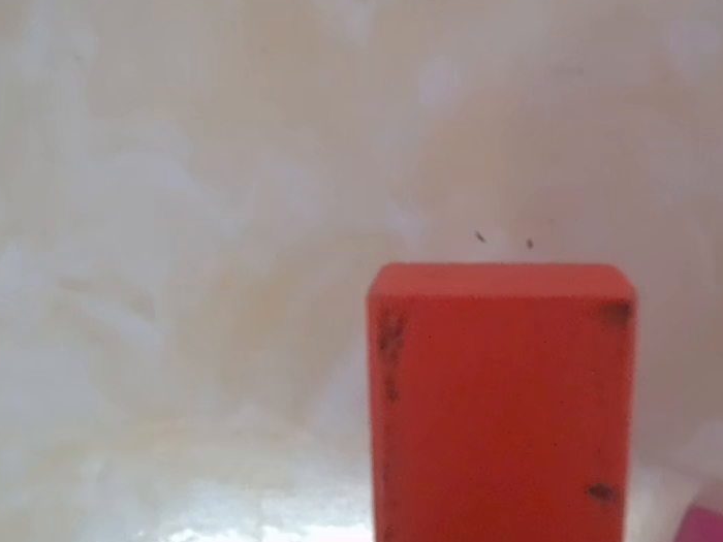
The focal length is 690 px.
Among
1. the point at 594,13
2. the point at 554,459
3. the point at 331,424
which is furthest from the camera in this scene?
the point at 331,424

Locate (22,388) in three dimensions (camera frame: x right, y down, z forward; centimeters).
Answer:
(-6.2, 2.1, 14.3)

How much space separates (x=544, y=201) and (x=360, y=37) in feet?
0.132

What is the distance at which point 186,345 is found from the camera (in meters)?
0.134

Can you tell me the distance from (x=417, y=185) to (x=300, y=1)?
0.034 m

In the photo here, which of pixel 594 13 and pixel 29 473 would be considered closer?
pixel 594 13

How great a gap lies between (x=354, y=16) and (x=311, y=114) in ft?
0.055

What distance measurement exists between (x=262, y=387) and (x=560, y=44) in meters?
0.078

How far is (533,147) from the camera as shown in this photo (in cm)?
11.5

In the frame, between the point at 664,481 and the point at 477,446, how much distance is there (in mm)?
64

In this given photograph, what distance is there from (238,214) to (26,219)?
3.9 cm

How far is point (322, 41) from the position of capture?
0.393 ft

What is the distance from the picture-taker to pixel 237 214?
0.128 metres

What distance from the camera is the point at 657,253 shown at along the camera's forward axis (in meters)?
0.113

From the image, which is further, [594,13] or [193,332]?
[193,332]

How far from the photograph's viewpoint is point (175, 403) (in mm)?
137

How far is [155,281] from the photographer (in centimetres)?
13.3

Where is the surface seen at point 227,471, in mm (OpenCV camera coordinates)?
(-24, 35, 137)

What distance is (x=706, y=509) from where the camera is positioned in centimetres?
11.9

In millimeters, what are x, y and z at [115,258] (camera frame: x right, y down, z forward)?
(-43, -2, 134)

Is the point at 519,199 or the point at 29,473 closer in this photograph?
the point at 519,199

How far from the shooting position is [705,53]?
10.7 centimetres

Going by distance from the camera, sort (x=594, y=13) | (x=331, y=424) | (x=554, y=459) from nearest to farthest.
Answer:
(x=554, y=459), (x=594, y=13), (x=331, y=424)
